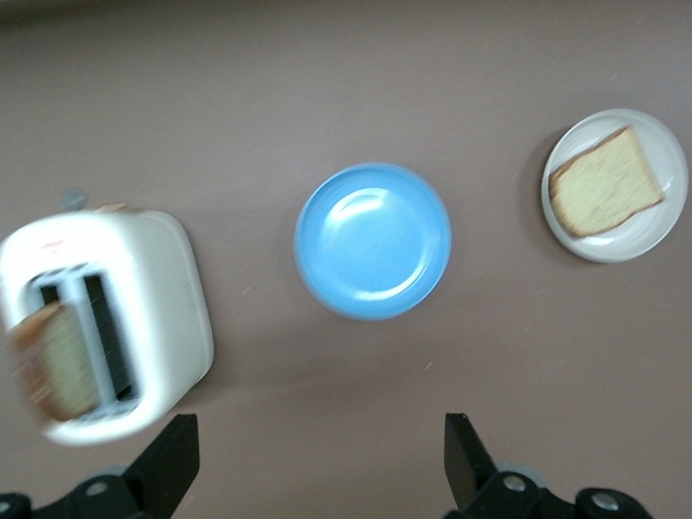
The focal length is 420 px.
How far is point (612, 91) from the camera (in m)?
0.569
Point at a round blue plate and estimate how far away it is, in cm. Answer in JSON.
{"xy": [373, 235], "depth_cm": 55.6}
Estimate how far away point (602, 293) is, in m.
0.590
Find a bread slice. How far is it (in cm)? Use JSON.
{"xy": [603, 184], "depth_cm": 57.1}
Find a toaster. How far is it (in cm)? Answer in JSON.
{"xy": [121, 267], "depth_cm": 39.3}
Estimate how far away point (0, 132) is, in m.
0.525
